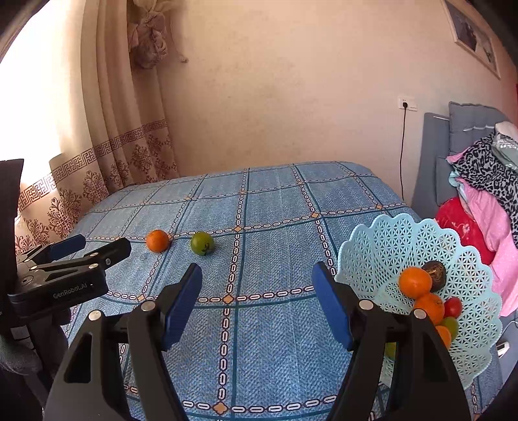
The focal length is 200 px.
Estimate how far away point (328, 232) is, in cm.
28.6
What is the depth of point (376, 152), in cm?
111.2
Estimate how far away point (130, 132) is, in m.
0.712
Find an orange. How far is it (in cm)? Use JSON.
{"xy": [414, 282], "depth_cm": 15.0}
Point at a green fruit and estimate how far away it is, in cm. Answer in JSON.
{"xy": [202, 243], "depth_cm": 27.6}
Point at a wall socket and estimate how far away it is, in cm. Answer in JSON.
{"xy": [403, 98], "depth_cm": 87.9}
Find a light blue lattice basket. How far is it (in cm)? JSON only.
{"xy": [373, 259], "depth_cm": 20.0}
